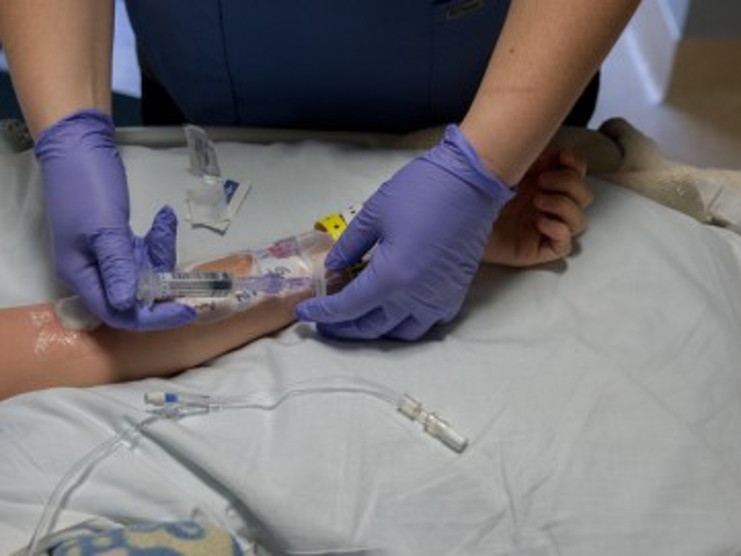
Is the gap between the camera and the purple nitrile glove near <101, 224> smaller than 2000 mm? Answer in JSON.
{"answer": true}

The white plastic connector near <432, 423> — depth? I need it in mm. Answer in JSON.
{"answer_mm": 1061}

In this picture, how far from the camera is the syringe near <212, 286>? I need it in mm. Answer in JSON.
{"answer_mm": 1133}

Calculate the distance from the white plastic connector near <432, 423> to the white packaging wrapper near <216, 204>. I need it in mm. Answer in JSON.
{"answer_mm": 297}

